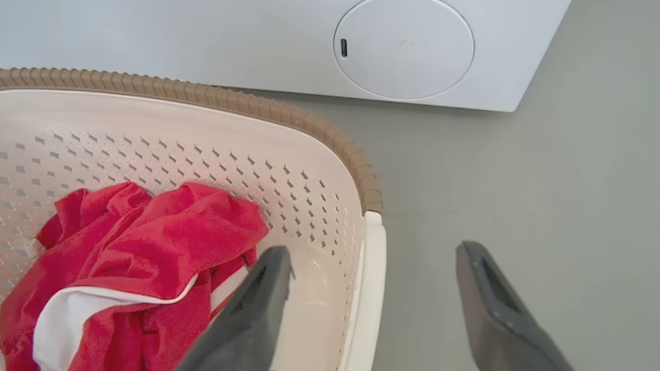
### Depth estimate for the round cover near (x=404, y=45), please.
Its depth is about 0.286 metres.

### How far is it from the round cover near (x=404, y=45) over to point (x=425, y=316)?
Estimated: 0.203 metres.

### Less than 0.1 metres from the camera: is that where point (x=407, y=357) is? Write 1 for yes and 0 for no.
0

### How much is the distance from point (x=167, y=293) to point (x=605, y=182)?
0.353 metres

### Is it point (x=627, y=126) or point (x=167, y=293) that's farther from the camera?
It would be point (x=627, y=126).

